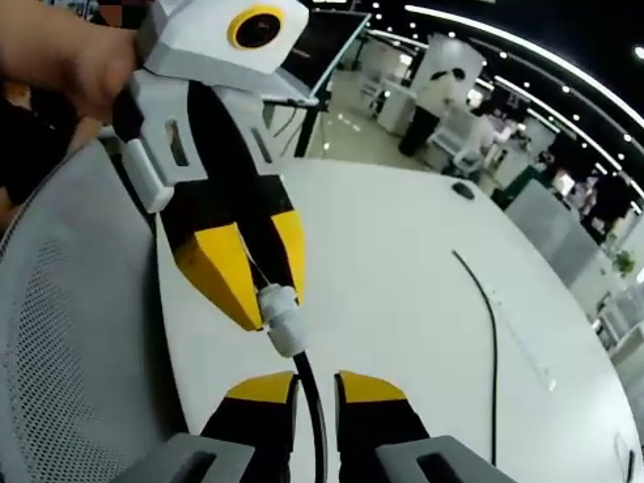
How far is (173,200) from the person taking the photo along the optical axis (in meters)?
0.10

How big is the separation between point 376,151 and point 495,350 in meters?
3.11

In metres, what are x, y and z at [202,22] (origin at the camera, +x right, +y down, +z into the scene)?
(-0.049, -0.092, 0.081)

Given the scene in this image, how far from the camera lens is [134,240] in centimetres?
29.9

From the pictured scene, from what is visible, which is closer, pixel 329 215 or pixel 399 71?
pixel 329 215

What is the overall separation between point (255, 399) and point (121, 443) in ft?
0.64

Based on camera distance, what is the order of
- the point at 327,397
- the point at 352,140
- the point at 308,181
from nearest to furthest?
the point at 327,397 < the point at 308,181 < the point at 352,140

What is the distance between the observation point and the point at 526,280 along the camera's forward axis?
25.34 inches

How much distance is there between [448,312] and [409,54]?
6.07 m

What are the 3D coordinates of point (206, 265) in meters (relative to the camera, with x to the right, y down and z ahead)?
(-0.044, 0.009, 0.100)

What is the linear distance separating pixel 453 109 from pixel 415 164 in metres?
0.94

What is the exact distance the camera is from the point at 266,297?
114mm

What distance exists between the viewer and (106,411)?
146mm

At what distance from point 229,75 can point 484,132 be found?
10.419ft

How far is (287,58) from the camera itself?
26.48 inches

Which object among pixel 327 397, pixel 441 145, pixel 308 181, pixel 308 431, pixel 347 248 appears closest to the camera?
pixel 308 431

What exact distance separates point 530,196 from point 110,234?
4.448 ft

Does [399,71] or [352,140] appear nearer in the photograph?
[352,140]

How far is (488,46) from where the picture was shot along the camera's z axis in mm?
3758

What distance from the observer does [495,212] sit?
37.26 inches

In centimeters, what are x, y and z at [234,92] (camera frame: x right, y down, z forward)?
(-5.0, -8.7, 13.9)

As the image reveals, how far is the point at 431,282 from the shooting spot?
1.572 ft

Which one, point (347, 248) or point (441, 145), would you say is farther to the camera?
point (441, 145)
